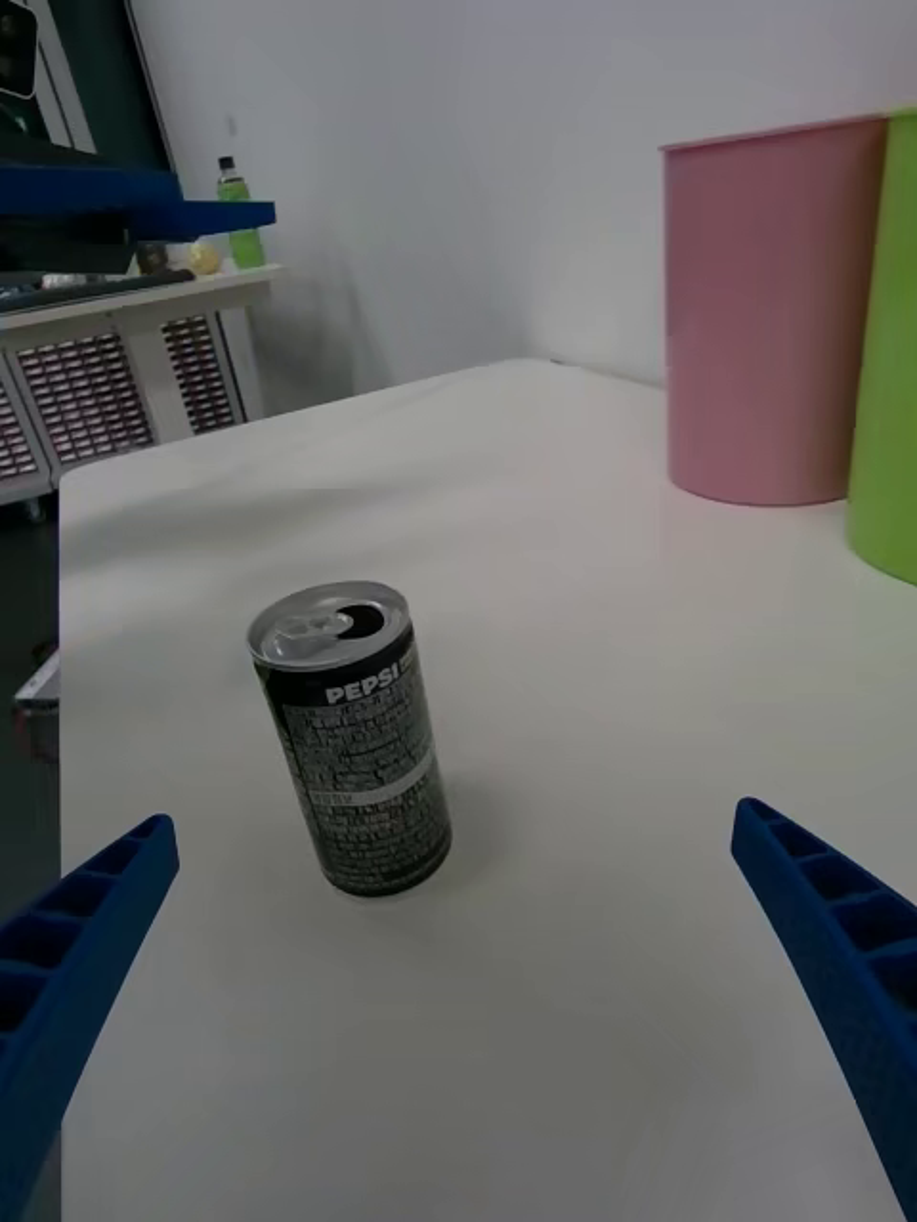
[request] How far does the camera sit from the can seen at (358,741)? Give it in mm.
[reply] 229 millimeters
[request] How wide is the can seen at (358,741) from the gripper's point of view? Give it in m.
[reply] 0.047 meters
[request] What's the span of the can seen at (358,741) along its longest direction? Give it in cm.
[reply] 11.2 centimeters
